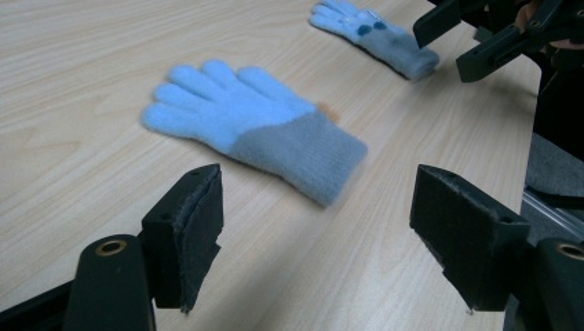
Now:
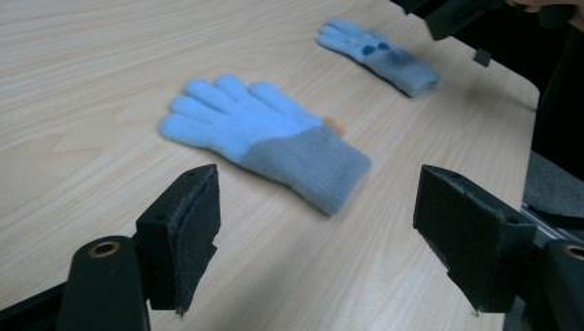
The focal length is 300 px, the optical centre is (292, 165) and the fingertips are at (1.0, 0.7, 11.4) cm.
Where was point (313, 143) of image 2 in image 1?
[306, 130]
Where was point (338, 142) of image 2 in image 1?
[332, 129]
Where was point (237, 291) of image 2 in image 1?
[228, 289]
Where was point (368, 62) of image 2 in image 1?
[364, 43]
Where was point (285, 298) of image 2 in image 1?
[278, 295]
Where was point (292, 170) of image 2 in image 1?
[284, 160]
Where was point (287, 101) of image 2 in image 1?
[278, 86]
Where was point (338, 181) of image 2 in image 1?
[332, 170]
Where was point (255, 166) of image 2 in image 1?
[244, 156]
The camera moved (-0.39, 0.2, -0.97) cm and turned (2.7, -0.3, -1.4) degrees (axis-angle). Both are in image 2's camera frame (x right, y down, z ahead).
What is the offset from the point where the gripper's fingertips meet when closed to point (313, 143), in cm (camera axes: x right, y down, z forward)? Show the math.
Match in image 1: (306, 130)
Lens distortion: small
Without the rotation = (306, 130) rotated by (-2.7, 0.3, 1.4) degrees = (308, 145)
Parallax in x = 308 - 313 = -5 px, too small to triangulate
Depth by eye ≈ 19.6 cm
Right of the camera = (x - centre x) * depth / focal length = (313 - 292) * 19.6 / 300 = 1.4 cm
Down from the camera = (y - centre y) * depth / focal length = (143 - 165) * 19.6 / 300 = -1.4 cm
Offset = (right, down, depth) - fingertips = (1.4, -1.4, 19.6) - (1.0, 0.7, 11.4) = (0.4, -2.1, 8.2) cm
Would the fingertips close on that exact spot? no
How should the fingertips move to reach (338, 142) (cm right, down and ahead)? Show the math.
Match in image 1: (332, 129)
Lens distortion: small
Without the rotation = (332, 129) rotated by (-2.7, 0.3, 1.4) degrees = (334, 144)
Parallax in x = 334 - 338 = -4 px, too small to triangulate
Depth by eye ≈ 20.2 cm
Right of the camera = (x - centre x) * depth / focal length = (338 - 292) * 20.2 / 300 = 3.1 cm
Down from the camera = (y - centre y) * depth / focal length = (142 - 165) * 20.2 / 300 = -1.5 cm
Offset = (right, down, depth) - fingertips = (3.1, -1.5, 20.2) - (1.0, 0.7, 11.4) = (2.1, -2.2, 8.8) cm
Would the fingertips close on that exact spot? no
